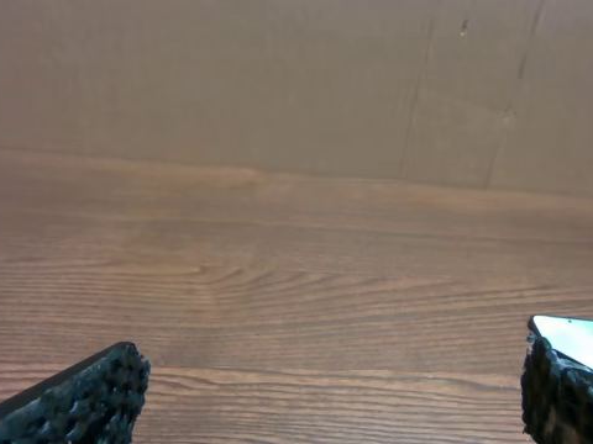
- fingertips to the phone along approach axis: 0.202 metres.
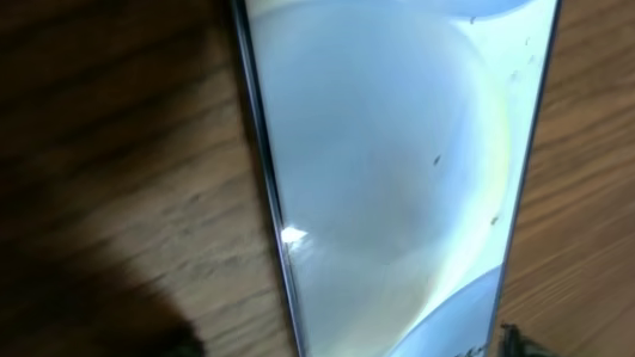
- fingertips to the phone along approach axis: 0.014 metres.
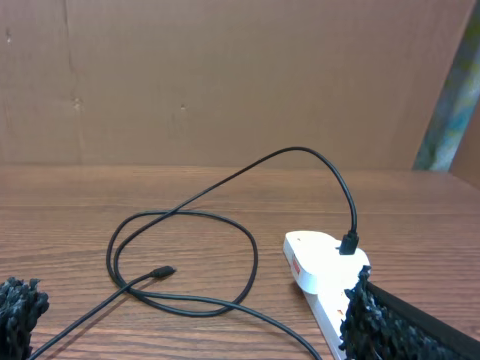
- fingertips to the white adapter block seen at <327, 270> along approach axis: 0.165 metres.
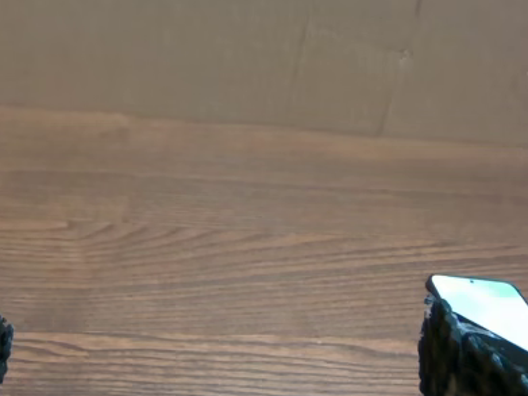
- fingertips to the phone along approach axis: 0.203 metres.
